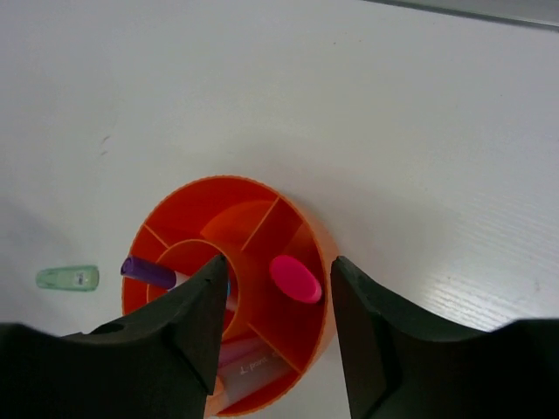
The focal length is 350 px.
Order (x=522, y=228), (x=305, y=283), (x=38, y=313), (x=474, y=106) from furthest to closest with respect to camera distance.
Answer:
(x=38, y=313) > (x=474, y=106) > (x=522, y=228) > (x=305, y=283)

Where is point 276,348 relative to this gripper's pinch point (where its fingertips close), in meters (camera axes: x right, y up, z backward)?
(-0.003, -0.056, -0.048)

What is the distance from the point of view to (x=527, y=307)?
9.42 inches

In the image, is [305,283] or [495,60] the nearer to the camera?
[305,283]

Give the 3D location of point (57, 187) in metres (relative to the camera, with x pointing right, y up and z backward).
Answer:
(-0.277, 0.032, -0.412)

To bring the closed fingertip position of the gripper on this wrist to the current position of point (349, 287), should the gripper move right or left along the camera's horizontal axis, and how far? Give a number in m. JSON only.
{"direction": "right", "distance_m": 0.023}

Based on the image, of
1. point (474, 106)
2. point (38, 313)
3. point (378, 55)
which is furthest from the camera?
point (38, 313)

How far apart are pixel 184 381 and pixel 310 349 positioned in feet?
0.447

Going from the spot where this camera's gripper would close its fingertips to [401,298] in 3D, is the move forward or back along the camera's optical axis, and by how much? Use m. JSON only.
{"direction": "back", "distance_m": 0.052}

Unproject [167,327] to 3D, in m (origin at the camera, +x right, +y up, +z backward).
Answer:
(-0.026, -0.025, -0.075)

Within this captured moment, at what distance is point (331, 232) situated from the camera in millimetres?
293

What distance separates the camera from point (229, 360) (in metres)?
0.222

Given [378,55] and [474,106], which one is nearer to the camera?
[474,106]

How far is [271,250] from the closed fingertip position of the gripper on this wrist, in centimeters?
8.2

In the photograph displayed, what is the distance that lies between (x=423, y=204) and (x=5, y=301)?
48.3 centimetres

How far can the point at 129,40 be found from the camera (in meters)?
0.409

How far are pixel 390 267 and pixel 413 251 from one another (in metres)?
0.022

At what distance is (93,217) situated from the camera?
15.17 inches

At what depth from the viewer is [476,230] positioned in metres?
0.257

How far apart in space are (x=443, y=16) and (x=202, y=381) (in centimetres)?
33.0

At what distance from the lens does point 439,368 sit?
50 mm

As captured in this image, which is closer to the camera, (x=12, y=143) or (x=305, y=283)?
(x=305, y=283)

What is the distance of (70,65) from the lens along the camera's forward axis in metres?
0.437

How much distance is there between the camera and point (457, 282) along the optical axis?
25.6 cm

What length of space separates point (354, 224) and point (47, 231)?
362 mm

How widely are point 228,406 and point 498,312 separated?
0.197 meters

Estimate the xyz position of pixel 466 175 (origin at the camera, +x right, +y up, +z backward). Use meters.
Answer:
(0.141, 0.030, -0.265)
